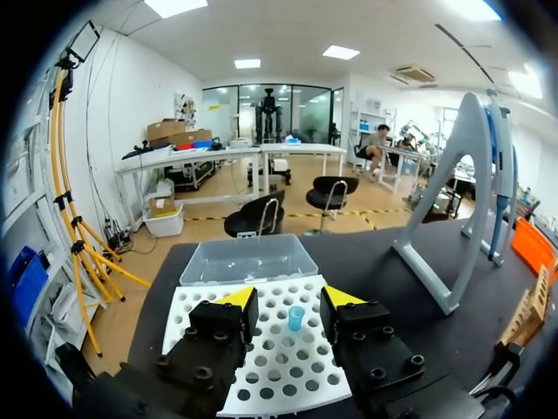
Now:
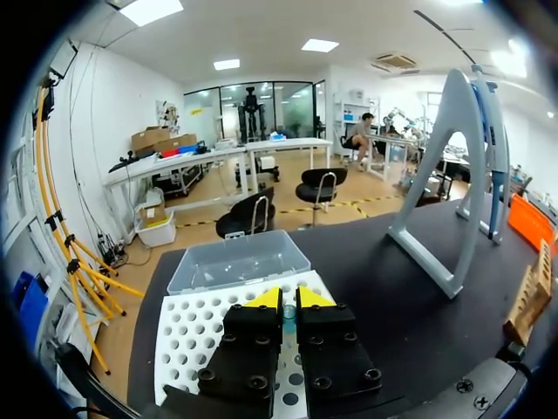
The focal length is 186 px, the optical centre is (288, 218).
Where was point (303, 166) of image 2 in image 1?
[316, 172]
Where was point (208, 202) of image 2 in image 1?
[218, 199]
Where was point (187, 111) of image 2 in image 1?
[204, 106]
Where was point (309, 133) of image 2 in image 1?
[323, 139]
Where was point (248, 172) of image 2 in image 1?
[260, 172]
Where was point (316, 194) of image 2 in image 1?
[325, 201]
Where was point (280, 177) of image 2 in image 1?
[291, 181]
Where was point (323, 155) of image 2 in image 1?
[336, 163]
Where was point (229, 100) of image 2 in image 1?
[247, 99]
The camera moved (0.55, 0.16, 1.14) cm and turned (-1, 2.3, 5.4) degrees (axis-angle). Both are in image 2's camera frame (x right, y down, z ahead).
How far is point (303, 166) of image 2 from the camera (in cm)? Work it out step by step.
Match in image 1: (316, 172)
Lens distortion: small
With the camera's turn undone = (316, 172) rotated by (1, -2.3, -5.4) degrees = (304, 167)
Parallax in x = 304 − 303 = 1 px, too small to triangulate
Depth ≈ 371.8 cm
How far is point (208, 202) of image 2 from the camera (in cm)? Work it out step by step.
Match in image 1: (218, 199)
Lens distortion: small
With the camera's turn undone = (218, 199) rotated by (1, -2.3, -5.4) degrees = (208, 203)
Parallax in y = 203 − 202 = 1 px, too small to triangulate
Depth ≈ 188.4 cm
